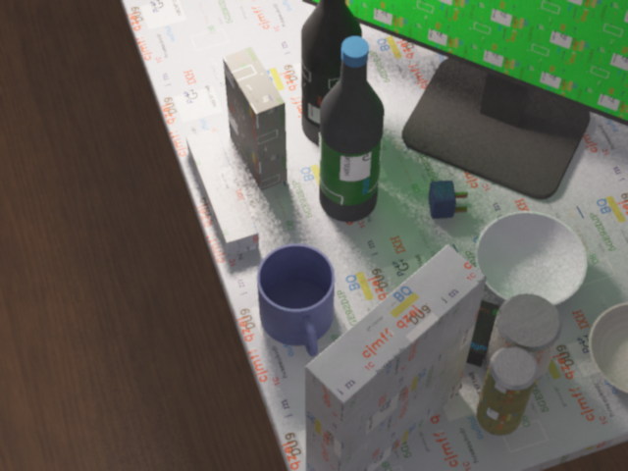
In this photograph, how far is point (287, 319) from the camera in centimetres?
146.3

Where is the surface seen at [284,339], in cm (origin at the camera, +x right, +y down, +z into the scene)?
(-3.6, 12.4, 150.9)

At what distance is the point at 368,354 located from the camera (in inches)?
47.57

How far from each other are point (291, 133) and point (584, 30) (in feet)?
1.39

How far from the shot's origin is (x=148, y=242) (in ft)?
8.10

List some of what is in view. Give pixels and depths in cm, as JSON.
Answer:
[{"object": "box", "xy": [256, 118], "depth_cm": 150.2}]

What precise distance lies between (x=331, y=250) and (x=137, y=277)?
3.005ft

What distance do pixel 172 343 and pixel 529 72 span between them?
1037 mm

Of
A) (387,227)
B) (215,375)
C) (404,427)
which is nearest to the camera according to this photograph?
(404,427)

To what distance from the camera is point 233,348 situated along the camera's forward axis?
7.708ft

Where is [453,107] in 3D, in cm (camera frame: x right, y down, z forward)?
(18.9, -17.3, 169.7)

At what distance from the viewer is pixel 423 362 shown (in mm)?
1290

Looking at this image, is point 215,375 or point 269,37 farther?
point 215,375

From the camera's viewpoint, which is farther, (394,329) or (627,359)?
(627,359)

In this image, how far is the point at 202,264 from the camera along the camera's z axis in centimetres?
244.5

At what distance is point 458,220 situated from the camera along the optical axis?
161.5cm

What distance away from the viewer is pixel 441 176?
165.1cm

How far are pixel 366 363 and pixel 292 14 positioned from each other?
742 mm
